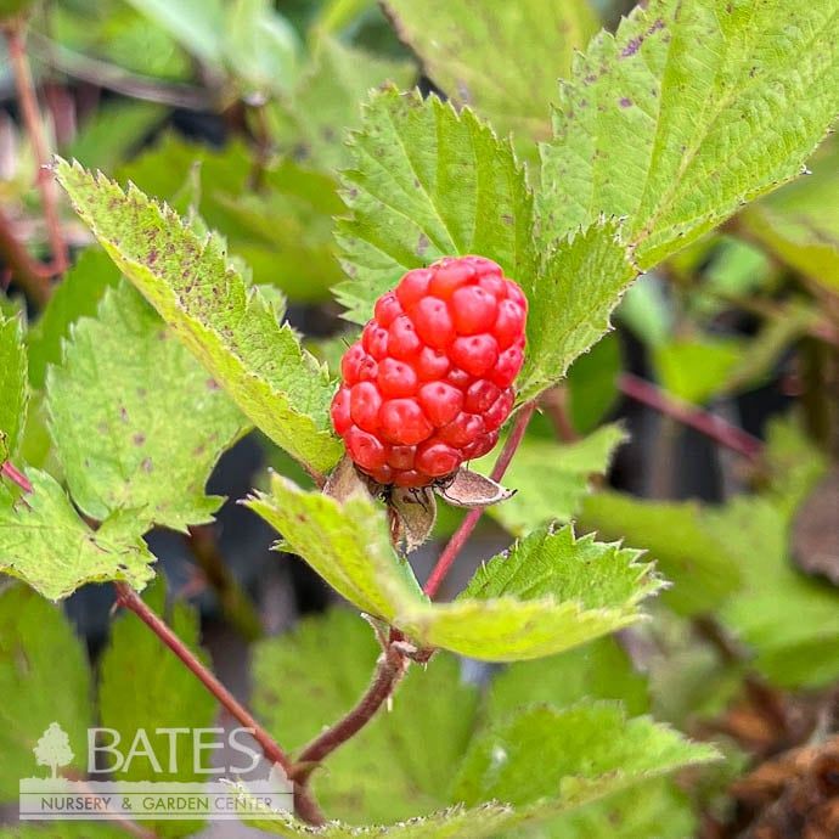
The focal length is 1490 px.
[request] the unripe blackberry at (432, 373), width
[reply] 0.015 meters wide.
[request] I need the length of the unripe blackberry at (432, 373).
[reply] Around 0.022 meters, longest side.
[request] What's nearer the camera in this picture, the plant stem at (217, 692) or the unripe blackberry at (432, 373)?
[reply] The nearer one is the unripe blackberry.
